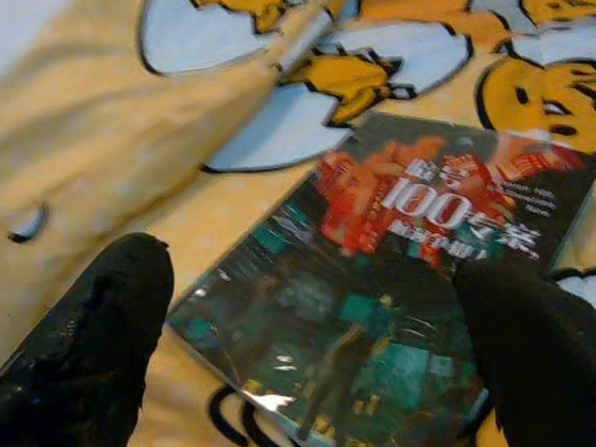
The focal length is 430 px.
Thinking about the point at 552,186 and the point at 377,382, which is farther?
the point at 552,186

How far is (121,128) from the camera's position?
0.989 ft

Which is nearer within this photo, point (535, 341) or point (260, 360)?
point (535, 341)

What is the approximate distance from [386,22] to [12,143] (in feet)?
1.070

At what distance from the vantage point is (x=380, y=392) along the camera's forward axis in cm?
17.3

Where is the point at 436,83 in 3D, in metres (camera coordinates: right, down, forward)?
(0.100, -0.101, 0.318)

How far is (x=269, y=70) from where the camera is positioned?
32.1 centimetres

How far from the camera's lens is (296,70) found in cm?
35.1

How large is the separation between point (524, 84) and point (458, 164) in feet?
0.368

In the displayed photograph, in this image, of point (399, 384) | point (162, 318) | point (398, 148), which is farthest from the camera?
point (398, 148)

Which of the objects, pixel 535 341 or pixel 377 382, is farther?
pixel 377 382

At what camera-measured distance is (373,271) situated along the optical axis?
0.209 m

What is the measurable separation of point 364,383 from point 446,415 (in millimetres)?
32

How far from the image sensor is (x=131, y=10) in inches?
15.26

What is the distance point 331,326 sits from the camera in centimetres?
19.6

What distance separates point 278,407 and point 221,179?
0.495ft

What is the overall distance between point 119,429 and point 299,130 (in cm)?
25.4

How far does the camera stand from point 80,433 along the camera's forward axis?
60 mm

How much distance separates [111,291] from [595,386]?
0.245 feet

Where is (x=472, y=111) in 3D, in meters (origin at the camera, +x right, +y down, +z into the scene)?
(0.114, -0.073, 0.290)

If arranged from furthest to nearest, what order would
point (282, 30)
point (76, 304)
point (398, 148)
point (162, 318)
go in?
point (282, 30), point (398, 148), point (162, 318), point (76, 304)

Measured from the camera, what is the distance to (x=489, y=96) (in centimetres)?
30.0

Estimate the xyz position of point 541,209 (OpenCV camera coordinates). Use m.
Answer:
(0.115, -0.007, 0.211)
